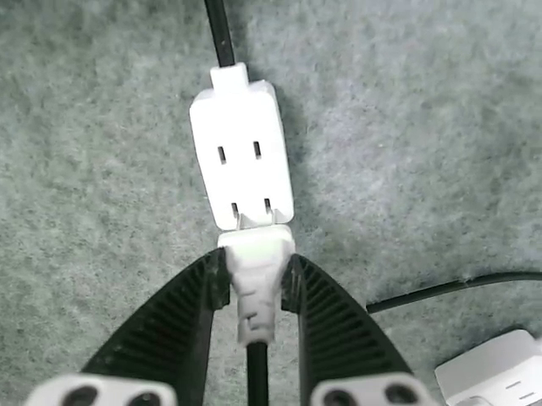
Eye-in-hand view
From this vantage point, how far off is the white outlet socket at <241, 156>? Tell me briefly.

Depth: 5.0 in.

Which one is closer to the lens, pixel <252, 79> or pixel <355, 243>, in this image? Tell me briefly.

Pixel <252, 79>.

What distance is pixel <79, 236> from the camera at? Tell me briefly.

Maybe 6.5 in.

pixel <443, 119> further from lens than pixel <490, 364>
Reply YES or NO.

NO

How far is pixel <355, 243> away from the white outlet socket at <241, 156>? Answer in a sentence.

That's roughly 2.6 in.

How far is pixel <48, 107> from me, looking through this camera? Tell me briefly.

Looks like 5.5 in.

